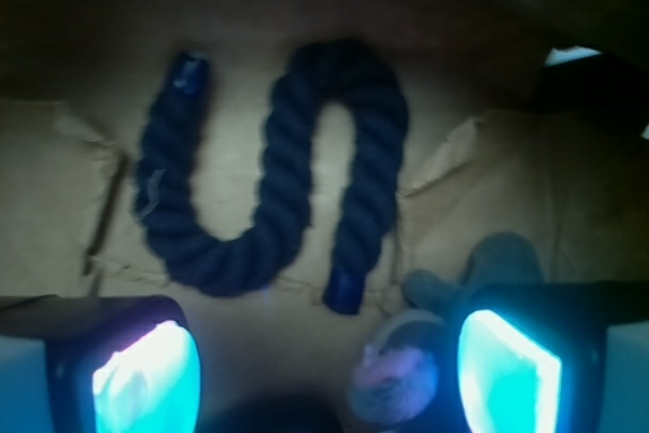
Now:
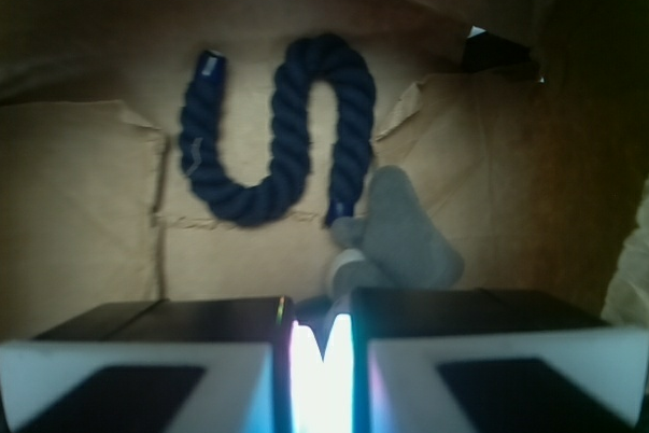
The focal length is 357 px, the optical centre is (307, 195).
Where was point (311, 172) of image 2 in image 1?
[310, 226]
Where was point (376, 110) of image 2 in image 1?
[407, 148]
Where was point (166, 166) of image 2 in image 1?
[115, 195]
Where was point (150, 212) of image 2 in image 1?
[84, 255]
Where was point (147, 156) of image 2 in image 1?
[92, 180]
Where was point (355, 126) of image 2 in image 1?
[376, 166]
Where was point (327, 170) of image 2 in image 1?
[333, 224]
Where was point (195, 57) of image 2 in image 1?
[169, 60]
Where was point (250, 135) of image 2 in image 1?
[233, 166]
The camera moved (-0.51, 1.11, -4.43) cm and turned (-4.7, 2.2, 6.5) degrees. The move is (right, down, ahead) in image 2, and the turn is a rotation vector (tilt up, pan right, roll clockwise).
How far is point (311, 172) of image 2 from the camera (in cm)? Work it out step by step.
Same point in image 1: (310, 226)
Lens distortion: small
With the camera's turn undone = (310, 226) rotated by (4.7, -2.2, -6.5) degrees = (298, 197)
Shift in y = 197 - 172 = 25 px
Pixels from centre = 197 - 195 = 2 px
Depth = (focal length * move down - pixels from centre * move ahead) / shift = (357 * 1.11 - 2 * (-4.43)) / 25 = (396.27 - (-8.86)) / 25 = 405.13 / 25 = 16.2 cm
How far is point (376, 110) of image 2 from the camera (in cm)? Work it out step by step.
Same point in image 1: (407, 148)
Lens distortion: small
With the camera's turn undone = (407, 148) rotated by (4.7, -2.2, -6.5) degrees = (386, 108)
Shift in x = 386 - 376 = 10 px
Pixels from centre = 386 - 307 = 79 px
Depth = (focal length * move right - pixels from centre * move ahead) / shift = (357 * (-0.51) - 79 * (-4.43)) / 10 = (-182.07 - (-349.97)) / 10 = 167.9 / 10 = 16.8 cm
